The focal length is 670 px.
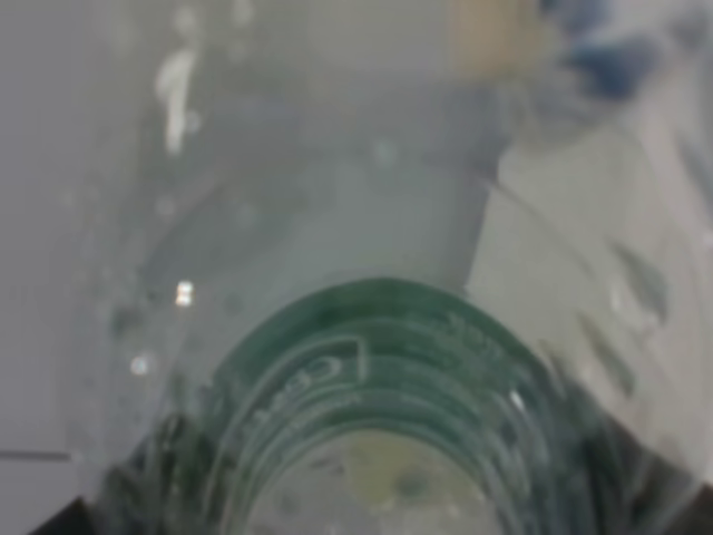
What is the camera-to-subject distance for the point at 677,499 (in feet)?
0.272

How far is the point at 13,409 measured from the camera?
37.6cm

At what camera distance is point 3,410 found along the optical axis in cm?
37.5

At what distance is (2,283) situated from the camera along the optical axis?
361mm

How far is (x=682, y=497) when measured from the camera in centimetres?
8.4

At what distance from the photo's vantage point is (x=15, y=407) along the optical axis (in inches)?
14.80
